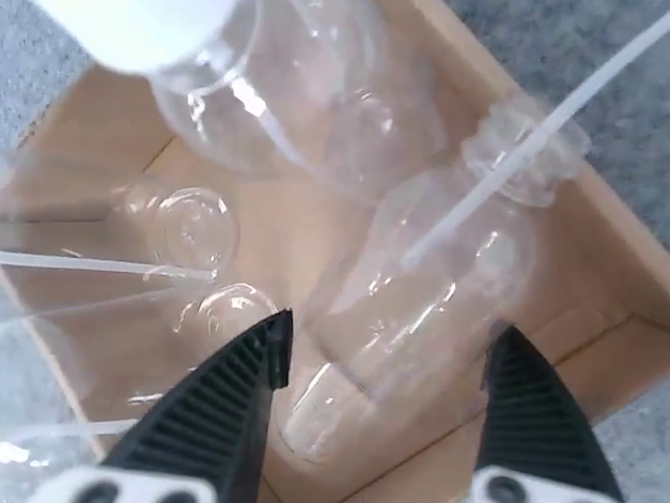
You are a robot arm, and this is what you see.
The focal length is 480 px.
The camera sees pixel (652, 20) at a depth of 13.5 centimetres.
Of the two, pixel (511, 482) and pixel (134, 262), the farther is pixel (134, 262).
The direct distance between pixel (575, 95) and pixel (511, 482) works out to 11.5 centimetres.
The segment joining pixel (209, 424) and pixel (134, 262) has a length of 14.6 centimetres.
